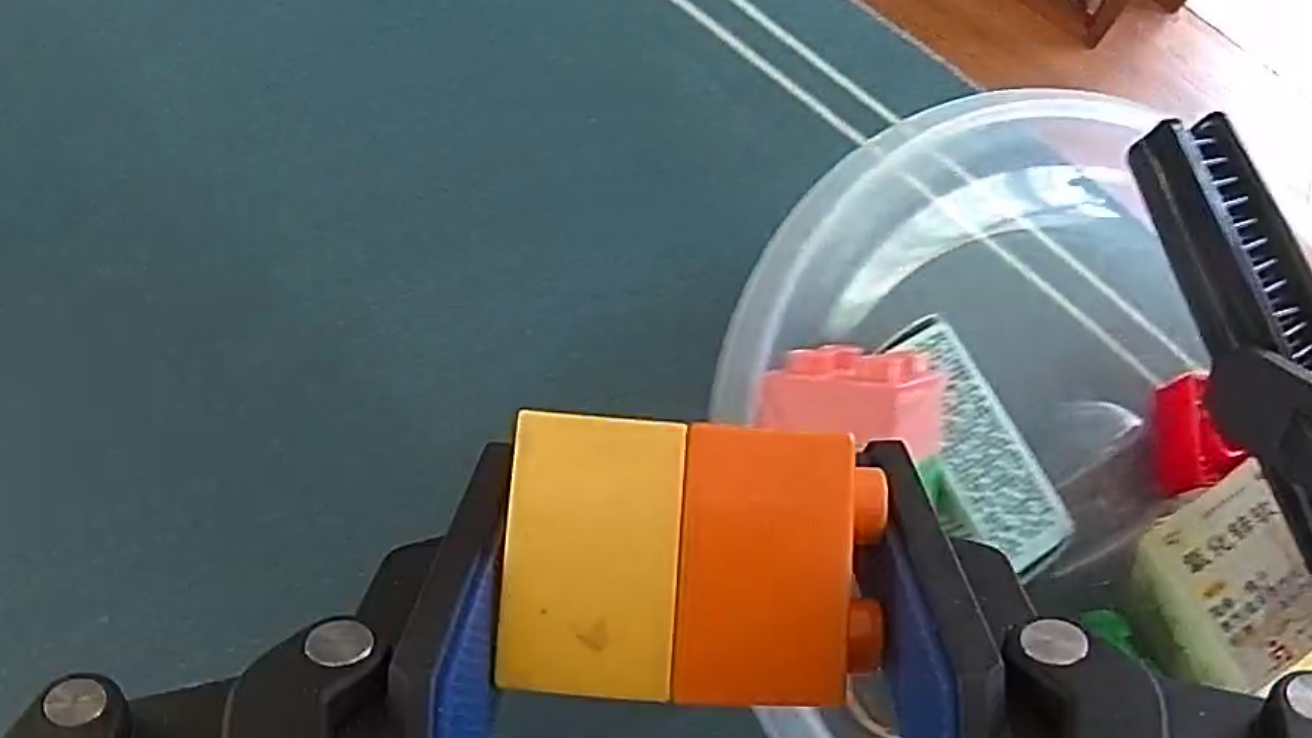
How wide is the yellow plastic block at x=597, y=487, so I know how far to open the claw in metres? Number only.

0.019

What's the range from the camera to the yellow plastic block at x=597, y=487 in metres? Number only.

0.097

